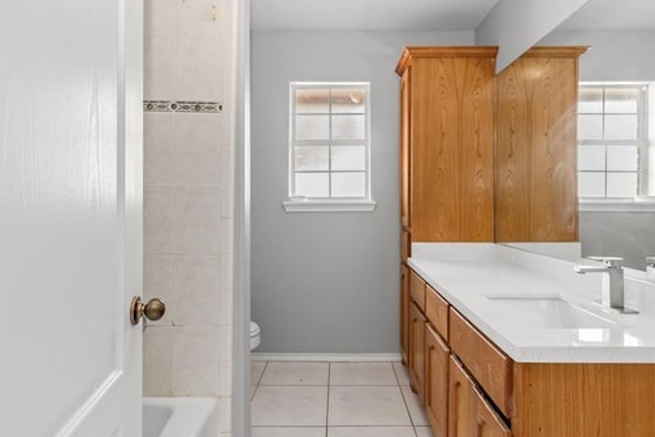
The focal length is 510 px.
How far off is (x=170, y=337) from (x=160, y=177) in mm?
645

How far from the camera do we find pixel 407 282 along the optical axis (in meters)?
3.37

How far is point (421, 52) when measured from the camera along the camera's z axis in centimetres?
321

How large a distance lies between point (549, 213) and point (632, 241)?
2.31 feet

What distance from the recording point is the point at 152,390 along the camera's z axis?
211cm

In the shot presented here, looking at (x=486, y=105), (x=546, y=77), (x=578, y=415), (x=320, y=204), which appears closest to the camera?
(x=578, y=415)

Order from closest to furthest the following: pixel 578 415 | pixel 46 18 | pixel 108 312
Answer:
1. pixel 46 18
2. pixel 108 312
3. pixel 578 415

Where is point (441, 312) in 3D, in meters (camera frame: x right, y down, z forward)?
(0.50, 0.41, 2.22)

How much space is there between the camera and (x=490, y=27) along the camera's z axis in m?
3.44

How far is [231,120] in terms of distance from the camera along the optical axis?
209cm

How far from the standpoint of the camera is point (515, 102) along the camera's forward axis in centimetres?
286

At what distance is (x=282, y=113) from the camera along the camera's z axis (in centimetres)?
384

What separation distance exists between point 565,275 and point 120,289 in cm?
194

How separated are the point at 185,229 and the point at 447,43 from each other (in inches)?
103

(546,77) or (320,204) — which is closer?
(546,77)

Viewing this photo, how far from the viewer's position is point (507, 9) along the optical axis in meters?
3.10

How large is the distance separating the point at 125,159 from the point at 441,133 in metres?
2.53

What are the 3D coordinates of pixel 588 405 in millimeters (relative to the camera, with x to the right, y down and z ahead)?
(647, 463, 1246)

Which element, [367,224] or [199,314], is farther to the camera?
[367,224]

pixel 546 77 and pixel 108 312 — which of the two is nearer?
pixel 108 312

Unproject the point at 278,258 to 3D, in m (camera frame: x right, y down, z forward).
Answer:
(-0.36, 0.30, 3.84)

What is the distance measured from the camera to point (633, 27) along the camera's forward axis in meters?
1.77

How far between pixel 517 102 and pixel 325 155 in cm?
156
